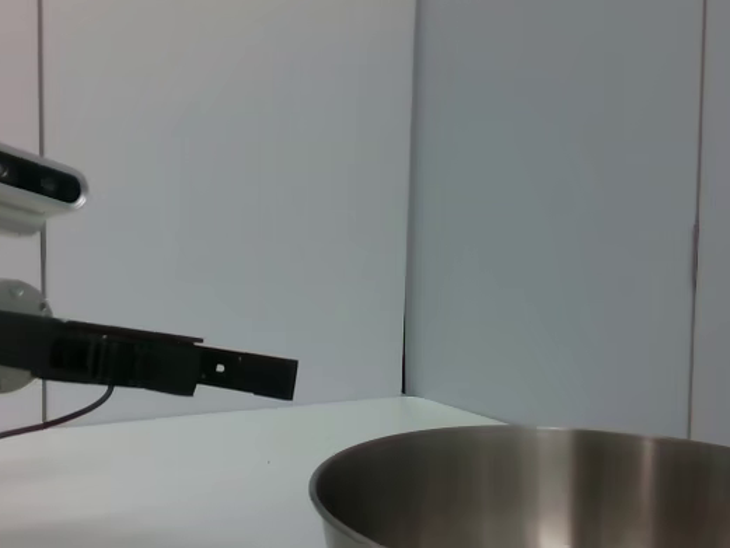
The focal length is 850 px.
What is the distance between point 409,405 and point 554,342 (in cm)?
21.6

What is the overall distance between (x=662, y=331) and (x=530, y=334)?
156mm

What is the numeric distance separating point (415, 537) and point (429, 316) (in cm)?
58.9

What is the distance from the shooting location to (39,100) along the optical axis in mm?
783

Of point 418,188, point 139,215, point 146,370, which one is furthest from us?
point 418,188

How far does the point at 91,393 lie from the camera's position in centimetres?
83.1

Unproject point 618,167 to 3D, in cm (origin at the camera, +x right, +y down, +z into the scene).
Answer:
(22.2, -9.3, 75.7)

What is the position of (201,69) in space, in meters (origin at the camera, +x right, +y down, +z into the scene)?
(-0.165, -0.205, 0.859)

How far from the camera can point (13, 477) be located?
64.4cm

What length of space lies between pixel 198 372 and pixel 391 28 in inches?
26.02

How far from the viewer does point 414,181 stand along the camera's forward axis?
1.002 meters

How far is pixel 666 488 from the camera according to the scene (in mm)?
408

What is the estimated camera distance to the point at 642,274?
738 mm

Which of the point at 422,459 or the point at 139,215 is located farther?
the point at 139,215

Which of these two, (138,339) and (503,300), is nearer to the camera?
(138,339)

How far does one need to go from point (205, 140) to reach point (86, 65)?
0.133m

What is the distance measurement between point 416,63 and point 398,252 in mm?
219

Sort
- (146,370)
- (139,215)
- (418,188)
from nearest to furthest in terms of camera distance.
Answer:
(146,370)
(139,215)
(418,188)

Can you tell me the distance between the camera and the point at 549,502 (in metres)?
0.426

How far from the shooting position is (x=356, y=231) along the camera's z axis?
97.2cm

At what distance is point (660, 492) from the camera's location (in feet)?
1.343

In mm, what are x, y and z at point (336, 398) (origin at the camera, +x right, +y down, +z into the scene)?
(-32, 145, 979)

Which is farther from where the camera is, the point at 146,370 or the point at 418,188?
the point at 418,188
